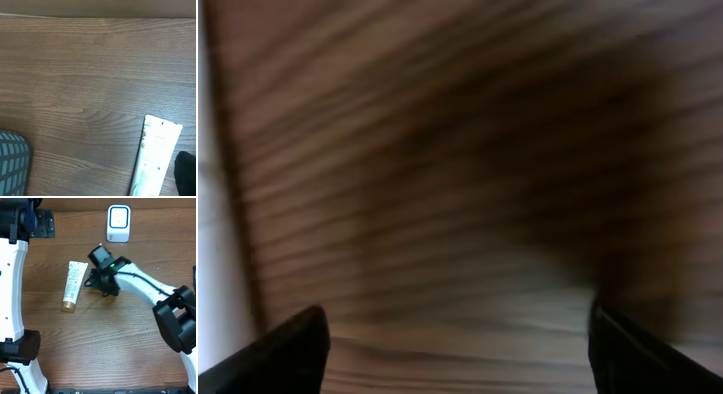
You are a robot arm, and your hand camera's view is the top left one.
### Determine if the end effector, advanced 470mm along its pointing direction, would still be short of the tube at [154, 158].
no

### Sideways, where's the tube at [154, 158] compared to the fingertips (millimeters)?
159 to the right

